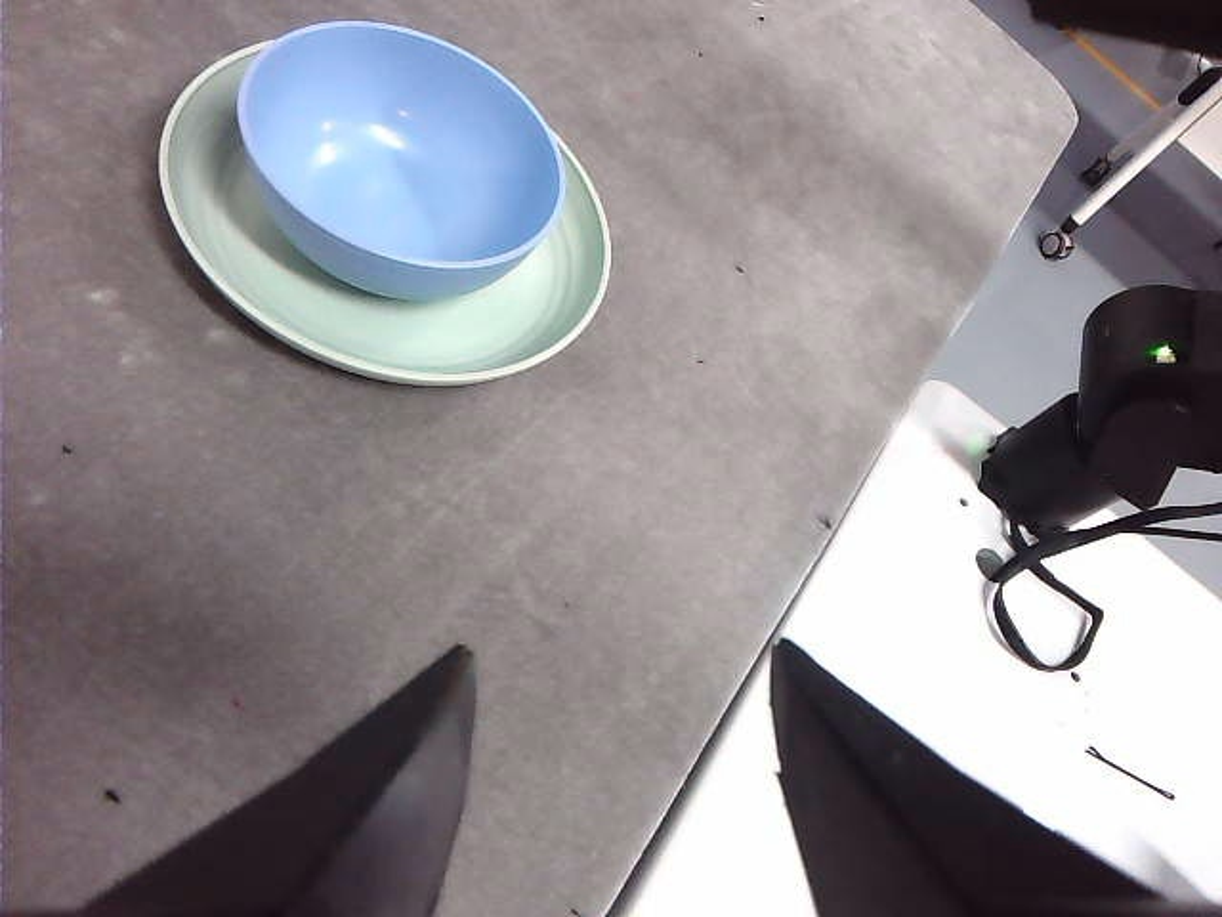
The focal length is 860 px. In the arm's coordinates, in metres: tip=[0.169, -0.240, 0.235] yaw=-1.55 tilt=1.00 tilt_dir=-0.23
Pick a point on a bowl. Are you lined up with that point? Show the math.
Bowl: pixel (398, 157)
Spot straight below the gripper: (405, 892)
Error right in the image ≈ -0.051 m
Error up in the image ≈ 0.314 m
Image right, in the arm's axes = (cos(yaw), sin(yaw)) = (cos(-1.55), sin(-1.55)) = (0.021, -1.000)
Image up, in the arm's axes = (-sin(yaw), cos(yaw)) = (1.000, 0.021)
Move = error right × image right + error up × image up = -0.051 × (0.021, -1.000) + 0.314 × (1.000, 0.021) = (0.313, 0.058) m
Goal = tip + move = (0.169, -0.240) + (0.313, 0.058) = (0.482, -0.182) m
Length of the move = √(0.313² + 0.058²) = 0.318 m
Lined up (within 0.02 m)? 0.318 ≥ 0.02, so no
